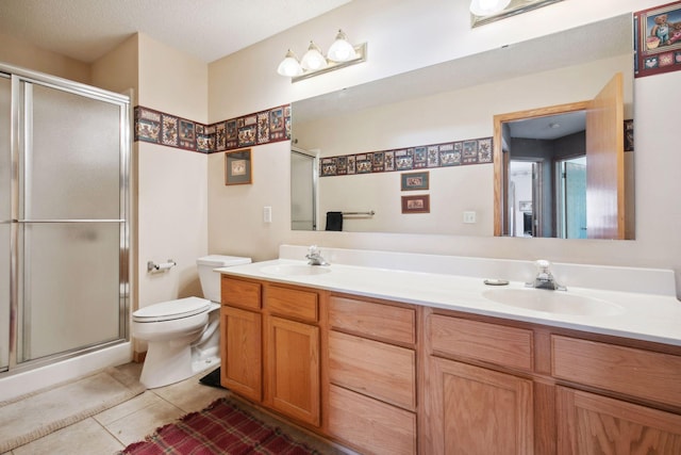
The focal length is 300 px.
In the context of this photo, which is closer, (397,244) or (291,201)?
(397,244)

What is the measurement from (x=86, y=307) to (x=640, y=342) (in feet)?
9.71

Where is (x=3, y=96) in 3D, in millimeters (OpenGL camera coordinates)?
(-2021, 785, -1814)

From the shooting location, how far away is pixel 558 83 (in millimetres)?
1317

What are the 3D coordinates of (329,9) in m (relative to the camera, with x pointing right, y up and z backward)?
(-0.07, 1.39, -1.93)

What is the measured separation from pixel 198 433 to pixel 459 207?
1.74m

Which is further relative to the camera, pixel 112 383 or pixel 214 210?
pixel 214 210

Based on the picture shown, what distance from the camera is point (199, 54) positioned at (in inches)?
98.4

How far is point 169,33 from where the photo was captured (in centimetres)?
221

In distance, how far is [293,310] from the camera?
1443 mm

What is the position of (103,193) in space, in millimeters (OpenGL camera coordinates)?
(-1724, 248, -2201)

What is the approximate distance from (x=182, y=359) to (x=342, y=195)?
155 cm

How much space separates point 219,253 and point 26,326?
1242 mm

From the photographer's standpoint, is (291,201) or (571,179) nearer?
(571,179)

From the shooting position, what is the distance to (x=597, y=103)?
1.26m

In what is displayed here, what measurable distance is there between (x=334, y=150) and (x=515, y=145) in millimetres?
1029

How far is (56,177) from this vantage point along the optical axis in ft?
6.61

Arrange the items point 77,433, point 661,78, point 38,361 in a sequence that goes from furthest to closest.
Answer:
1. point 38,361
2. point 77,433
3. point 661,78

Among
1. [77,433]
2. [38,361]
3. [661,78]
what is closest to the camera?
[661,78]

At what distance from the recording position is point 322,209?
6.68 feet

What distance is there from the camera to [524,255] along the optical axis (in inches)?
55.6

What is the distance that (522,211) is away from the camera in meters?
1.41

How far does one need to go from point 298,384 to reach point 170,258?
1595 millimetres
